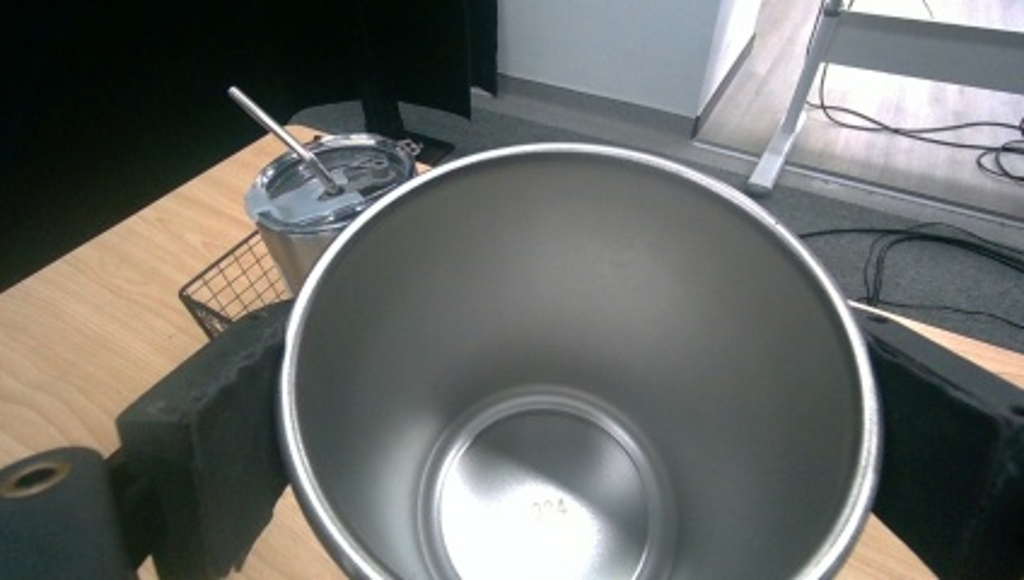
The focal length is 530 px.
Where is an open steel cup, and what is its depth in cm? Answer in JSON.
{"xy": [580, 373], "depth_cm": 11.7}
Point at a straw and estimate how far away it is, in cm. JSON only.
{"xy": [283, 136], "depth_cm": 26.1}
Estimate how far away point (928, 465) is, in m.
0.066
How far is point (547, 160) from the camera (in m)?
0.093
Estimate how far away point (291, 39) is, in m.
1.387
